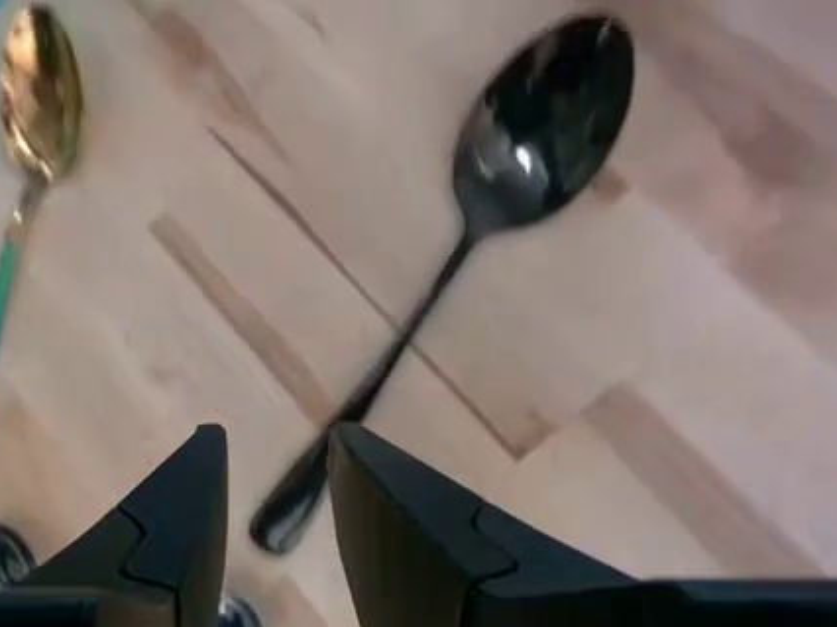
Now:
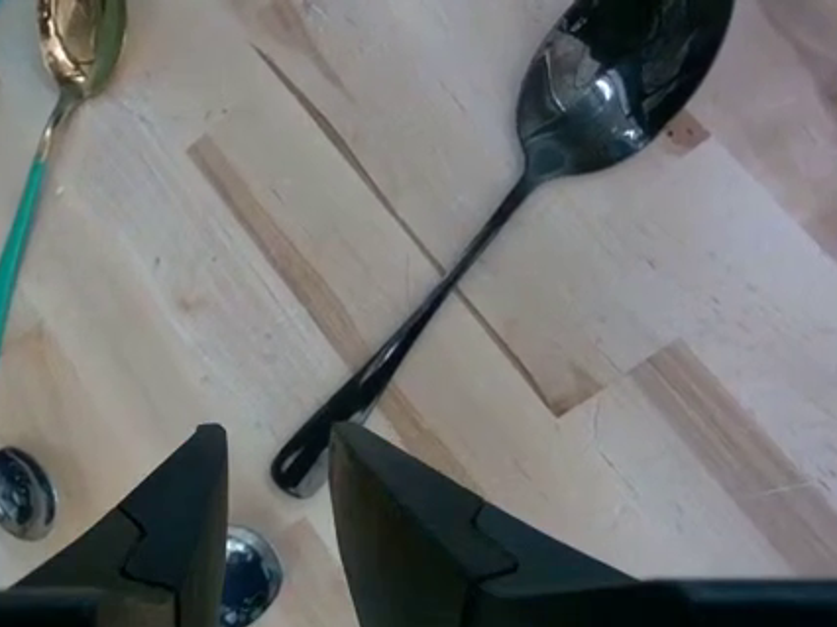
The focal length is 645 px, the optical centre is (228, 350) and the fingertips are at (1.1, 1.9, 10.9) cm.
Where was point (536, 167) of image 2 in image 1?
[475, 226]
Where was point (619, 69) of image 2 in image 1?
[534, 143]
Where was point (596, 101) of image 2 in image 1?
[519, 169]
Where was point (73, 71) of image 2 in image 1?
[38, 162]
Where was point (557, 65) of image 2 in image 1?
[483, 136]
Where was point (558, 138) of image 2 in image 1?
[492, 200]
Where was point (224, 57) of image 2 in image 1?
[179, 140]
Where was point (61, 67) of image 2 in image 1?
[27, 159]
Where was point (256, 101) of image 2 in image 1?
[211, 178]
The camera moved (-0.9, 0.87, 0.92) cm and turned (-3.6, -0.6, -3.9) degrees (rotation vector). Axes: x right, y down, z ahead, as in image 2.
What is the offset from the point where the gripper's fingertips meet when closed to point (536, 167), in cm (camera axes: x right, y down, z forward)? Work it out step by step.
Same point in image 1: (475, 226)
Lens distortion: small
With the camera's turn undone = (475, 226) rotated by (3.6, 0.6, 3.9) degrees = (496, 201)
Disparity in x = 496 − 536 = -40 px
Pixels from centre = 496 − 228 = 268 px
Depth = (focal length × move right − pixels from centre × move ahead) ÷ disparity = (645 × (-0.9) − 268 × 0.92) ÷ (-40) = (-580.5 − 246.56) ÷ (-40) = -827.06 ÷ (-40) = 20.7 cm
Right of the camera = (x − centre x) × depth ÷ focal length = (536 − 228) × 20.7 ÷ 645 = 9.9 cm
Down from the camera = (y − centre y) × depth ÷ focal length = (167 − 350) × 20.7 ÷ 645 = -5.9 cm
Offset = (right, down, depth) − fingertips = (9.9, -5.9, 20.7) − (1.1, 1.9, 10.9) = (8.8, -7.8, 9.8) cm
Between the fingers? no
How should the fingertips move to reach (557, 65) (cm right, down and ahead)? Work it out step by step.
Same point in image 1: (483, 136)
Lens distortion: small
With the camera's turn undone = (483, 136) rotated by (3.6, 0.6, 3.9) degrees = (512, 108)
Disparity in x = 512 − 557 = -45 px
Pixels from centre = 512 − 228 = 284 px
Depth = (focal length × move right − pixels from centre × move ahead) ÷ disparity = (645 × (-0.9) − 284 × 0.92) ÷ (-45) = (-580.5 − 261.28) ÷ (-45) = -841.78 ÷ (-45) = 18.7 cm
Right of the camera ≈ 9.7 cm
Down from the camera ≈ -8.4 cm
Offset = (right, down, depth) − fingertips = (9.7, -8.4, 18.7) − (1.1, 1.9, 10.9) = (8.6, -10.3, 7.8) cm
Between the fingers? no
